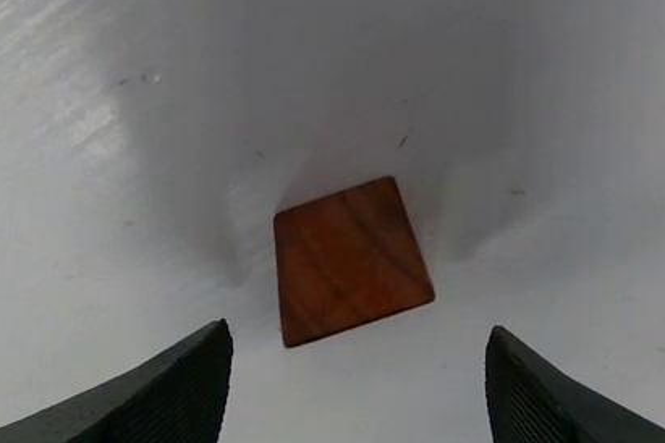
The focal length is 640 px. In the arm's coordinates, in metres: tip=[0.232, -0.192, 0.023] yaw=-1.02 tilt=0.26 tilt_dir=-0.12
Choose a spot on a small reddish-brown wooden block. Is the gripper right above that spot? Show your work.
Small reddish-brown wooden block: at (351, 267)
Going straight down, the gripper lands at: (345, 278)
Offset right in the picture ≈ 0.000 m
Offset up in the picture ≈ 0.019 m
Picture right, in the arm's axes = (cos(yaw), sin(yaw)) = (cos(-1.02), sin(-1.02)) = (0.523, -0.852)
Picture up, in the arm's axes = (-sin(yaw), cos(yaw)) = (0.852, 0.523)
Move = offset right · picture right + offset up · picture up = 0.000 · (0.523, -0.852) + 0.019 · (0.852, 0.523) = (0.016, 0.010) m
New position = tip + move = (0.232, -0.192) + (0.016, 0.010) = (0.248, -0.182) m
Distance to move = √(0.016² + 0.010²) = 0.019 m
Lined up (within 0.02 m)? 0.019 < 0.02, so yes
